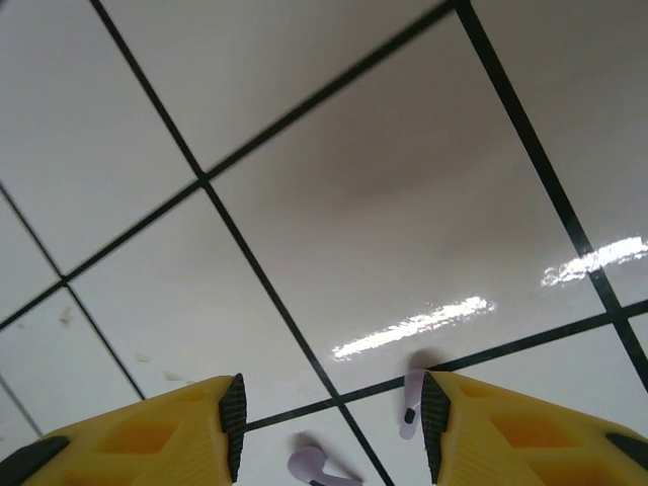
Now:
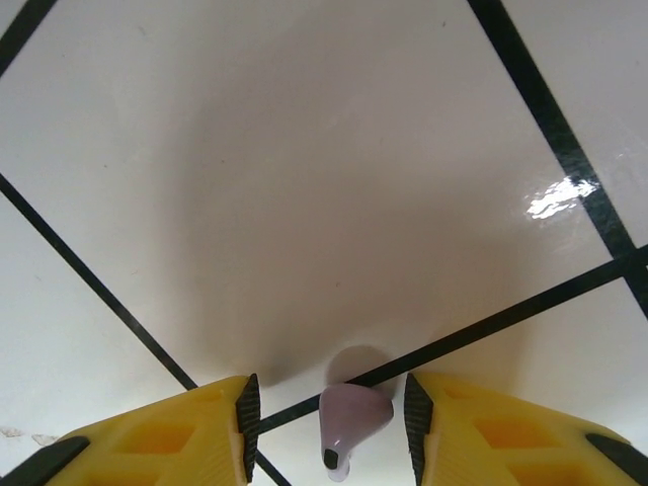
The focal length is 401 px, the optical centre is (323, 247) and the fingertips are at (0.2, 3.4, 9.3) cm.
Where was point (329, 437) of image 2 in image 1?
[410, 401]
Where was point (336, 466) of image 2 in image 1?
[412, 421]
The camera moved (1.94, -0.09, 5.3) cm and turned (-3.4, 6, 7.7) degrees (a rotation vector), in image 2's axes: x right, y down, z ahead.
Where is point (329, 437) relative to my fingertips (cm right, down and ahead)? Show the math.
Same point in image 1: (410, 401)
Lens distortion: small
Corrected for the turn = (410, 401) rotated by (3.4, -6, -7.7) degrees = (383, 362)
Disparity in y = 362 - 437 = -75 px
Pixels from centre = 362 - 247 = 115 px
Depth = (focal length · move down - pixels from centre · move ahead) / disparity = (401 · (-0.09) - 115 · 5.3) / (-75) = (-36.09 - 609.5) / (-75) = -645.59 / (-75) = 8.6 cm
Right of the camera = (x - centre x) · depth / focal length = (329 - 323) · 8.6 / 401 = 0.1 cm
Down from the camera = (y - centre y) · depth / focal length = (437 - 247) · 8.6 / 401 = 4.1 cm
Offset = (right, down, depth) - fingertips = (0.1, 4.1, 8.6) - (0.2, 3.4, 9.3) = (-0.1, 0.7, -0.7) cm
Is that point where the fingertips would close? yes
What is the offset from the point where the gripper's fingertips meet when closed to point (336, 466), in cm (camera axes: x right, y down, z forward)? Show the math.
Same point in image 1: (412, 421)
Lens distortion: small
Corrected for the turn = (412, 421) rotated by (3.4, -6, -7.7) degrees = (387, 380)
Disparity in y = 380 - 466 = -86 px
Pixels from centre = 380 - 247 = 133 px
Depth = (focal length · move down - pixels from centre · move ahead) / disparity = (401 · (-0.09) - 133 · 5.3) / (-86) = (-36.09 - 704.9) / (-86) = -740.99 / (-86) = 8.6 cm
Right of the camera = (x - centre x) · depth / focal length = (336 - 323) · 8.6 / 401 = 0.3 cm
Down from the camera = (y - centre y) · depth / focal length = (466 - 247) · 8.6 / 401 = 4.7 cm
Offset = (right, down, depth) - fingertips = (0.3, 4.7, 8.6) - (0.2, 3.4, 9.3) = (0.1, 1.3, -0.7) cm
Is that point where the fingertips would close? yes
